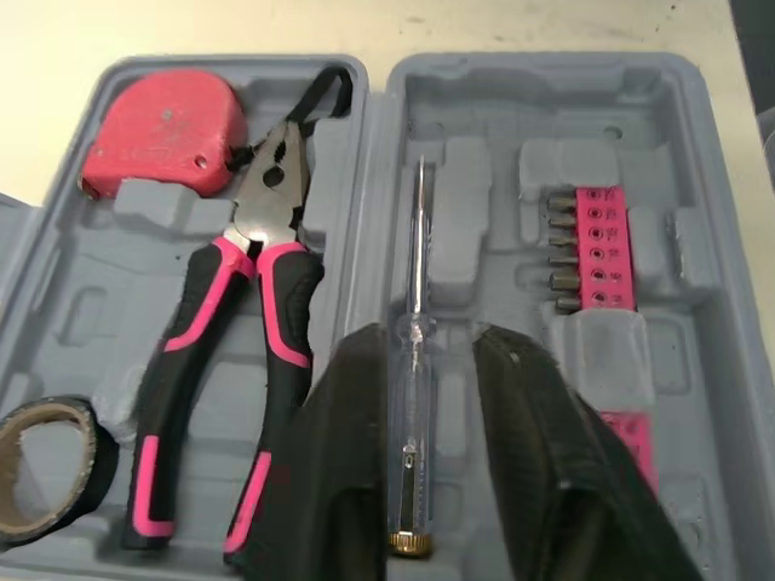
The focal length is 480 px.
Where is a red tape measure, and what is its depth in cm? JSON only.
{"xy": [164, 127], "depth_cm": 18.9}
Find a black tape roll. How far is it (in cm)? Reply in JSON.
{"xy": [47, 466], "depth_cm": 15.2}
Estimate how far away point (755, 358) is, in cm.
13.4
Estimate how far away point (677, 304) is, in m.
0.156
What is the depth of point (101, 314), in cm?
17.5
